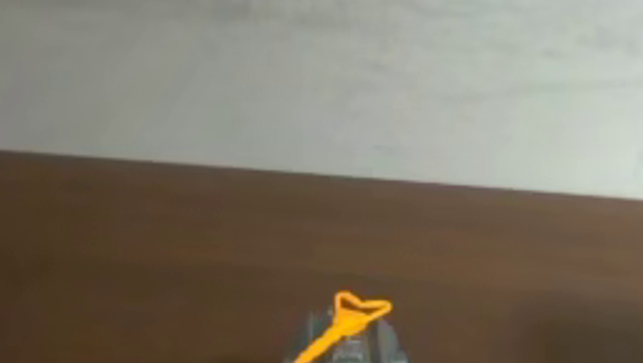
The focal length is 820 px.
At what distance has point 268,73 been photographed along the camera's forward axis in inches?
24.64

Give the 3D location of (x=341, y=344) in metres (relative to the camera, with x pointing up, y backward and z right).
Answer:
(-0.058, -0.288, 0.007)

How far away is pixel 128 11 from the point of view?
0.626 metres

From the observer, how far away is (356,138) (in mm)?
634

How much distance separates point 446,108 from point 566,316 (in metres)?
0.210

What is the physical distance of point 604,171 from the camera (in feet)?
2.000

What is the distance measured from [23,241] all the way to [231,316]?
0.545ft

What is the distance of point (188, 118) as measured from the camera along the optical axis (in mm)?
651

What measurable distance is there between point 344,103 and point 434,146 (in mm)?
75

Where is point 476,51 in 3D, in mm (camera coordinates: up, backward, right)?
(93, -593, 113)

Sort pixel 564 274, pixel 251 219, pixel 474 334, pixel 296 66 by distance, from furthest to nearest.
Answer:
pixel 296 66, pixel 251 219, pixel 564 274, pixel 474 334

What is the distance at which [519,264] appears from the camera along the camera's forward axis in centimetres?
51.3

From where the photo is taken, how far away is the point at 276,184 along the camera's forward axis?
2.066 feet

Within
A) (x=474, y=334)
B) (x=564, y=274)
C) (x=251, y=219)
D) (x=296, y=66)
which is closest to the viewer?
(x=474, y=334)

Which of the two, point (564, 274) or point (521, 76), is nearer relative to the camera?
point (564, 274)

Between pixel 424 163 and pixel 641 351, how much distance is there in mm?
253

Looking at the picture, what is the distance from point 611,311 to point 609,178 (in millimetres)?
177

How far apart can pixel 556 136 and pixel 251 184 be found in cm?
23.3

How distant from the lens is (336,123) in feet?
2.075

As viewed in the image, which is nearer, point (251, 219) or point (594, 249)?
point (594, 249)

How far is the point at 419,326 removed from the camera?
0.447 meters

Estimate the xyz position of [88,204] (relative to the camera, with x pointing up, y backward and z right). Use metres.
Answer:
(-0.018, -0.592, -0.162)

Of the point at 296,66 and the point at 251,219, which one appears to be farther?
the point at 296,66
